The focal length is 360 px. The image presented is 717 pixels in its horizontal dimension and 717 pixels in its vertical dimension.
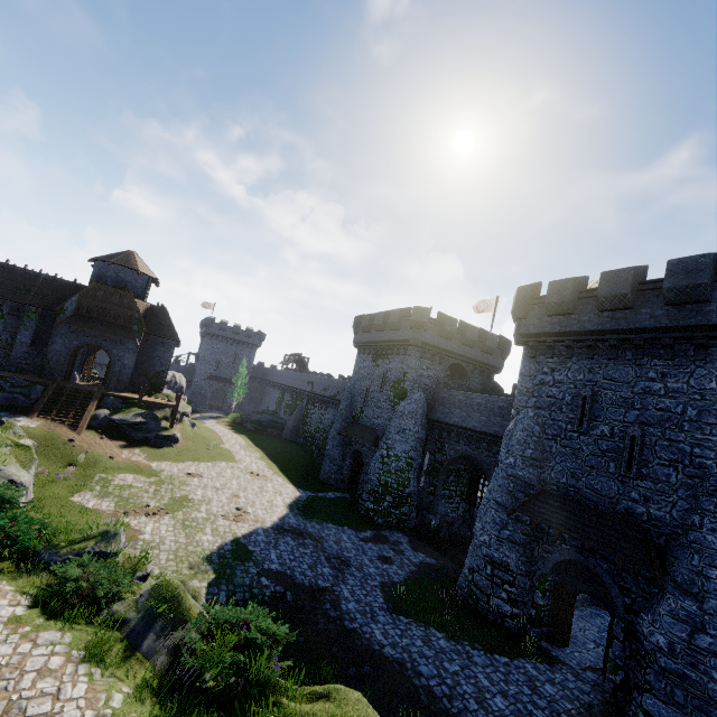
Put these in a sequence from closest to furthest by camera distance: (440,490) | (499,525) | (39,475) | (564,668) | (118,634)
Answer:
(118,634)
(564,668)
(499,525)
(39,475)
(440,490)

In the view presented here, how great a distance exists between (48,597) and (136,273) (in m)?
34.5

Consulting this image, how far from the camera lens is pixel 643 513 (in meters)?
14.0

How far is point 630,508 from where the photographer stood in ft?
47.1

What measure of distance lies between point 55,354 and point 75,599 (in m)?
29.3

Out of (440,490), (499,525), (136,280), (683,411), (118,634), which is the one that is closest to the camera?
(118,634)

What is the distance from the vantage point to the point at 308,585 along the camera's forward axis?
16.2 meters

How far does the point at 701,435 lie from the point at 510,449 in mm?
7678

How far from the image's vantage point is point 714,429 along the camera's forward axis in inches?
505

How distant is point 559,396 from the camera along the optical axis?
17953 mm

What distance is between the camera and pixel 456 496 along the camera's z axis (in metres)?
28.6

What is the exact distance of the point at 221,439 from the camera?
4178 cm

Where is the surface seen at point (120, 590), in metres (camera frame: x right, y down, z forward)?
(-6.49, 6.34, 9.77)

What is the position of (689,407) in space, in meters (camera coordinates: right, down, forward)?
(12.51, 1.84, 13.55)

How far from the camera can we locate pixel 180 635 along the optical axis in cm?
803

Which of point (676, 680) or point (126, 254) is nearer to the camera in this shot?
point (676, 680)

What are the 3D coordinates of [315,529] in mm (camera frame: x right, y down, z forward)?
(-2739, 10849, 22766)

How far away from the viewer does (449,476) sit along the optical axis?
92.3 ft

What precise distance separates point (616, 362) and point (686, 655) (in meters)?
10.5

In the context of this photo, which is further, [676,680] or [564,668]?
[564,668]

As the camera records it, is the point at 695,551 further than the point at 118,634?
Yes

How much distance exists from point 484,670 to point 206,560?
39.2 feet

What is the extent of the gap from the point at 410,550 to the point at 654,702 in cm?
1312
